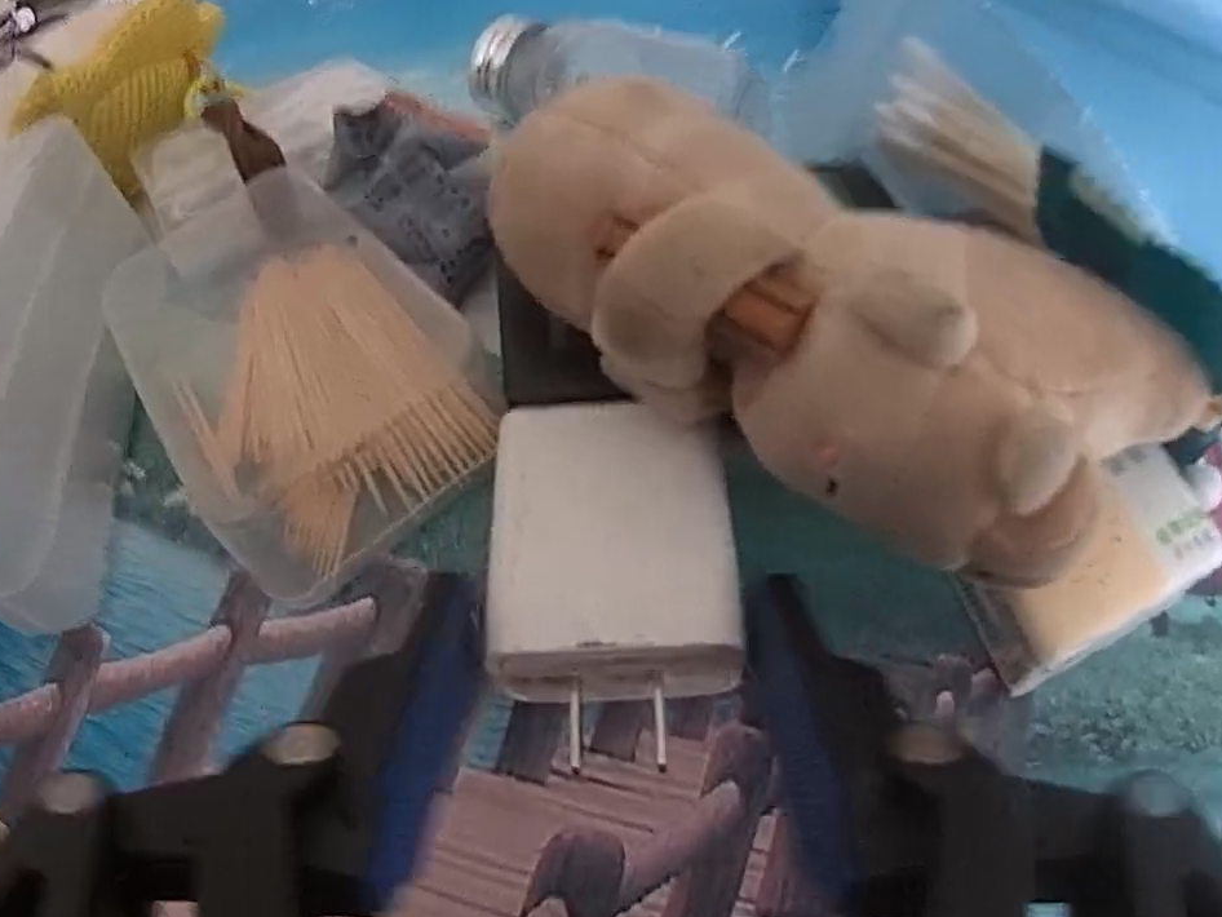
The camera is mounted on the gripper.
I need the width of the tan plush toy. Tell me briefly.
About 3.8 centimetres, judging by the image.

What's the length of the vector from the tan plush toy at (x=941, y=380) to the small bottle at (x=525, y=65)? Tell me briefly.
Straight line: 15.8 centimetres.

Between the tan plush toy and the white plug-in charger, which is at greater depth? Answer in a sentence.
That would be the white plug-in charger.

